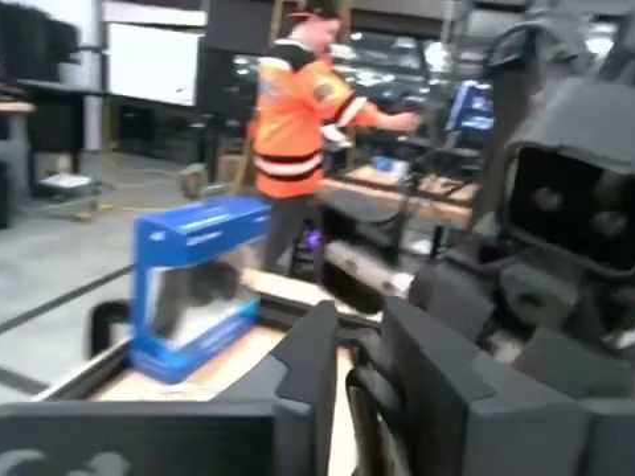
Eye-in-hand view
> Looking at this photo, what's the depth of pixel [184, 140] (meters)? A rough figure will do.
5.2 metres.
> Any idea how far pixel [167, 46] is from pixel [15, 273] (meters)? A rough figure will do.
2.9 metres.
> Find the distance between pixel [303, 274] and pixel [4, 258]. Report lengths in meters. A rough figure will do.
1.9 metres.
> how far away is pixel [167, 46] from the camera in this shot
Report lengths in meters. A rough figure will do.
4.4 metres.
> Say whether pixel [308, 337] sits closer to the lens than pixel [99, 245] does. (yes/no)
Yes.
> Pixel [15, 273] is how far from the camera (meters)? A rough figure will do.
2.5 metres.
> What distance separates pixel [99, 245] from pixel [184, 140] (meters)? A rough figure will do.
2.4 metres.
